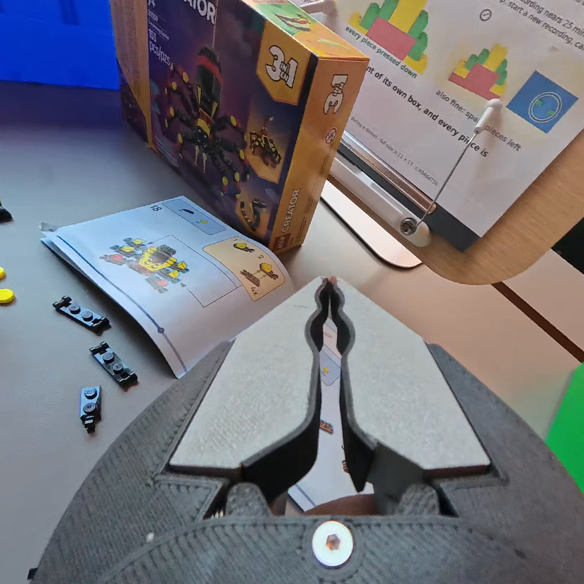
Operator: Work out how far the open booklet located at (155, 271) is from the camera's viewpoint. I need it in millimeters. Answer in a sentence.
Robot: The open booklet located at (155, 271) has a depth from the camera of 218 mm.
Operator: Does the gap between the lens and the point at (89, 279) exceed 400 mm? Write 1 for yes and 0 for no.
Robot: 0
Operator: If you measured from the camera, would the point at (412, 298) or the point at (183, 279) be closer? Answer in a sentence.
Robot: In the comparison between the point at (412, 298) and the point at (183, 279), the closer to the camera is the point at (183, 279).
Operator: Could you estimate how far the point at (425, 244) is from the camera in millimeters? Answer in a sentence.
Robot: Relative to the camera, the point at (425, 244) sits at a depth of 235 mm.
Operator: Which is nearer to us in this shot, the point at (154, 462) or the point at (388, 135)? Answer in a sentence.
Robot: From the camera's viewpoint, the closer of the point at (154, 462) and the point at (388, 135) is the point at (154, 462).
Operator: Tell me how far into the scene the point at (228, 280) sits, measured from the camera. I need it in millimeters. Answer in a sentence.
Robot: The distance from the camera to the point at (228, 280) is 224 mm.
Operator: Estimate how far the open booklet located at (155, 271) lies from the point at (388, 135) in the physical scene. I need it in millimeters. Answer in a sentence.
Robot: The real-world distance between the point at (388, 135) and the open booklet located at (155, 271) is approximately 185 mm.
